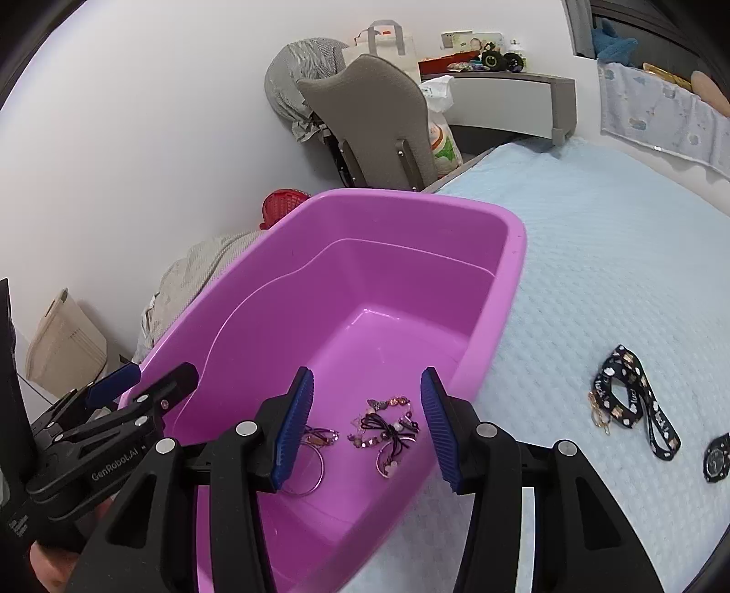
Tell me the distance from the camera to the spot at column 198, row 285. 803 mm
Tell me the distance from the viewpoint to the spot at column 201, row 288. 800 mm
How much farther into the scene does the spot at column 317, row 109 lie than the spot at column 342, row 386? 380 mm
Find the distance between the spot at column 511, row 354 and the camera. 315 mm
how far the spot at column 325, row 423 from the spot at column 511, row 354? 247 mm
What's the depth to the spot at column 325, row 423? 322 mm
